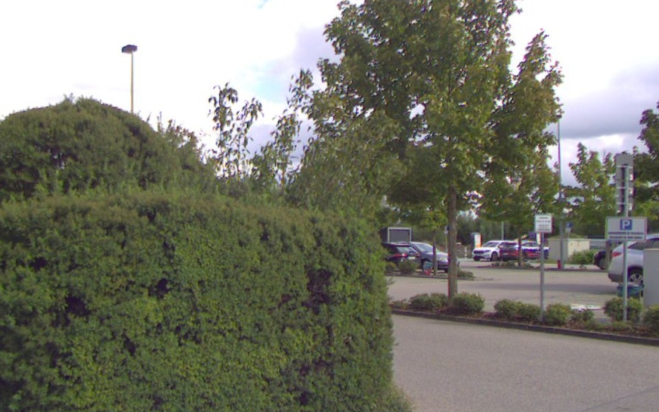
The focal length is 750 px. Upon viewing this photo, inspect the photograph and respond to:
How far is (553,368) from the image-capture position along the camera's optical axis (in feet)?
30.9

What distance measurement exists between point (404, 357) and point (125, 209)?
6.79 m

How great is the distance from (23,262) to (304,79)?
4.04 meters

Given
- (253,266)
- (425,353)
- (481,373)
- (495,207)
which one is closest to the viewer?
(253,266)

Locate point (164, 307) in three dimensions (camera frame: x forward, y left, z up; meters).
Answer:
(3.56, 0.80, -0.47)

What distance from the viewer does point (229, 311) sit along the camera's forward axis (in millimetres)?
3835

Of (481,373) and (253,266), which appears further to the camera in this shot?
(481,373)

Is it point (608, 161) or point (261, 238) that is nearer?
point (261, 238)

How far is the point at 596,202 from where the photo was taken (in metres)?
42.3

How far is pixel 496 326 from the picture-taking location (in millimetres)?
13782

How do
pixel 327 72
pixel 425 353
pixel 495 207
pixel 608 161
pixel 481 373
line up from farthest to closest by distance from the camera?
pixel 495 207
pixel 608 161
pixel 425 353
pixel 481 373
pixel 327 72

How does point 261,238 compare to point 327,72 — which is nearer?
point 261,238

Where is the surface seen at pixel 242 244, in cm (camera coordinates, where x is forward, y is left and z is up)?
(394, 46, -19)

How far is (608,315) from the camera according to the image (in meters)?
16.2

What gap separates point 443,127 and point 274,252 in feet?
33.7

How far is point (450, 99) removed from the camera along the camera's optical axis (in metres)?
15.6

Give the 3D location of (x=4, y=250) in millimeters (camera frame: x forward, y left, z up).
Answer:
(3183, 1462, -188)

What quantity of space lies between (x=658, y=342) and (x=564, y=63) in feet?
25.3

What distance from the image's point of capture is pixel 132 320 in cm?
340

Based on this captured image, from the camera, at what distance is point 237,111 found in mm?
6652

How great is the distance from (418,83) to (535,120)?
2731 millimetres

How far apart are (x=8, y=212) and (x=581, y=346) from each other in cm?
979

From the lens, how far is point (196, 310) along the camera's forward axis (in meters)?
3.71
